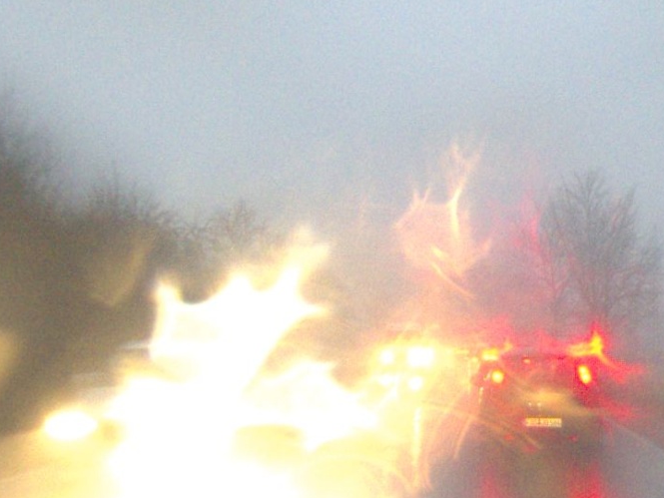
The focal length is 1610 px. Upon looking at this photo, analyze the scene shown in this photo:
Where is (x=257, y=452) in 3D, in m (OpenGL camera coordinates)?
(-0.77, -2.03, -17.04)

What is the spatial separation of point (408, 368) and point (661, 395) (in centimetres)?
5288

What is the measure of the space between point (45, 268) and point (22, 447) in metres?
14.7

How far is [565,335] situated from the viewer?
2039cm

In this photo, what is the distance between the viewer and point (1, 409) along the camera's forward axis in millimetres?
33164

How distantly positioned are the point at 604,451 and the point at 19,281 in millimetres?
19840

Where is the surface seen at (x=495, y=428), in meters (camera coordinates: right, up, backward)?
(2.06, -2.16, -20.27)

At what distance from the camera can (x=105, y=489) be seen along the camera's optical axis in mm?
16740

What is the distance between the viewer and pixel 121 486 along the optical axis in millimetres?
16744

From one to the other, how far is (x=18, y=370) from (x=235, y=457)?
20.6 m

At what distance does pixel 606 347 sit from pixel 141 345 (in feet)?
21.1

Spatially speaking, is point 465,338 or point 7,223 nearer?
point 7,223

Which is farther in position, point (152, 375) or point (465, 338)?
point (465, 338)

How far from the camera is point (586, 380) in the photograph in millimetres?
20275

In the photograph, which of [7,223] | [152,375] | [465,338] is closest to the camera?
[152,375]

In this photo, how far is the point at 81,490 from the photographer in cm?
1677

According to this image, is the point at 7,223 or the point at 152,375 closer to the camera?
the point at 152,375

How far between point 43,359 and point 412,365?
41.6 m

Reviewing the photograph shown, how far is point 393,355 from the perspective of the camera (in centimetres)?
7745

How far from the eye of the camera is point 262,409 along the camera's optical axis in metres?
17.3

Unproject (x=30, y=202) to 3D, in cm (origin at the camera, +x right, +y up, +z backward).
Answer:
(-641, 94, -3608)

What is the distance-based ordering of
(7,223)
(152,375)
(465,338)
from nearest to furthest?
(152,375) < (7,223) < (465,338)

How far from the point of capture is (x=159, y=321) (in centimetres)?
1704
